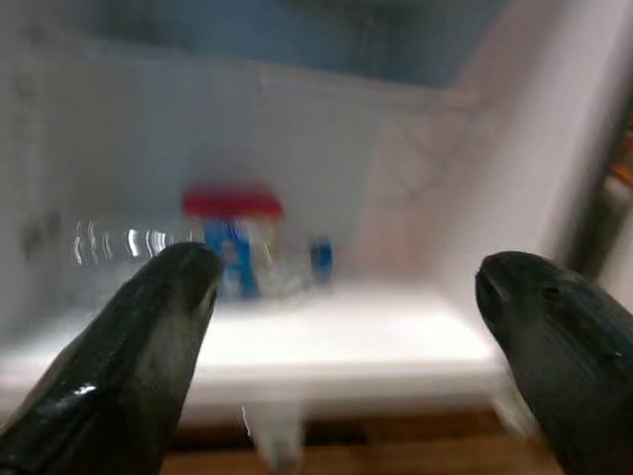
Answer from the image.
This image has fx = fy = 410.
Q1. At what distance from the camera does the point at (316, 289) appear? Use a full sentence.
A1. In camera coordinates, the point at (316, 289) has a depth of 377 mm.

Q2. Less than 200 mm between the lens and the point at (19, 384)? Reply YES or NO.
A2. NO

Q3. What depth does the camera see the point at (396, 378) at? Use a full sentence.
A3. The distance between the lens and the point at (396, 378) is 294 mm.

